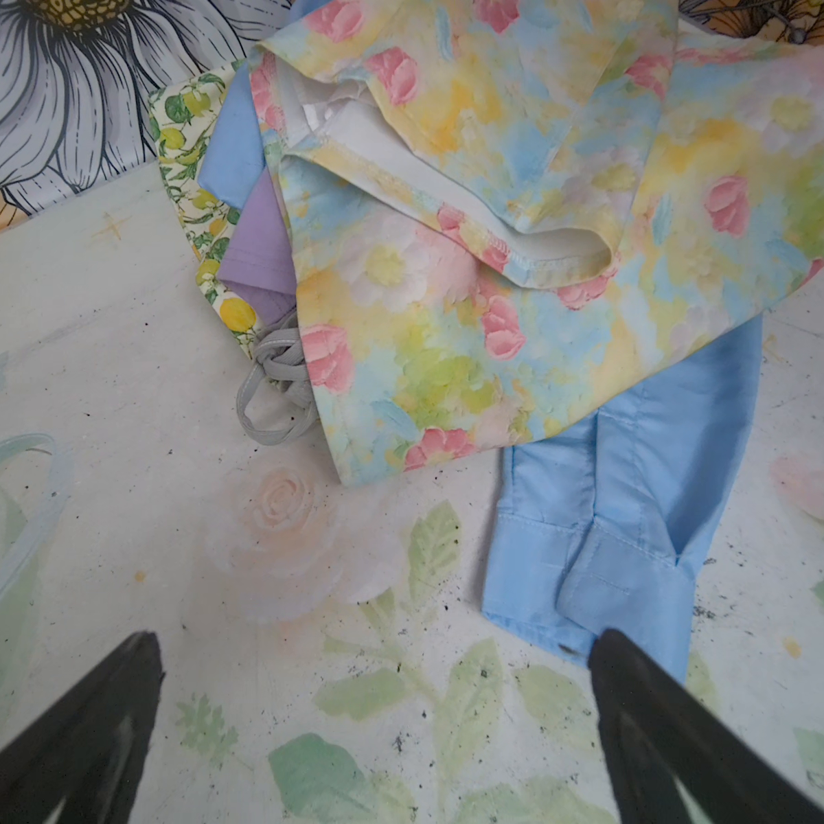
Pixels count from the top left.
[request] need to line up on the pastel yellow floral cloth @ (519, 213), how much each way
A. right 8.4 cm and down 5.7 cm
B. left 8.4 cm and down 5.7 cm
C. right 8.4 cm and up 5.7 cm
D. left 8.4 cm and up 5.7 cm
[reply] C
[request] tcp to the light blue shirt @ (625, 513) along the approach axis, how far
A. 8.7 cm
B. 13.6 cm
[reply] B
[request] To point the jaws dead-on at the lilac cloth @ (258, 242), how much should they move horizontally and vertically in the gripper's own frame?
A. left 6.9 cm and down 3.9 cm
B. left 6.9 cm and up 3.9 cm
C. right 6.9 cm and up 3.9 cm
D. right 6.9 cm and down 3.9 cm
[reply] B
[request] What forward advance puts the fingertips level with the pastel yellow floral cloth @ (519, 213)?
A. 13.5 cm
B. 21.6 cm
[reply] B
[request] how much further does the gripper need to advance to be level with the lilac cloth @ (258, 242)
A. 44.1 cm
B. 12.4 cm
C. 23.4 cm
[reply] C
[request] Camera view: the light blue shirt @ (625, 513) left or right of the gripper?
A. left
B. right
[reply] B
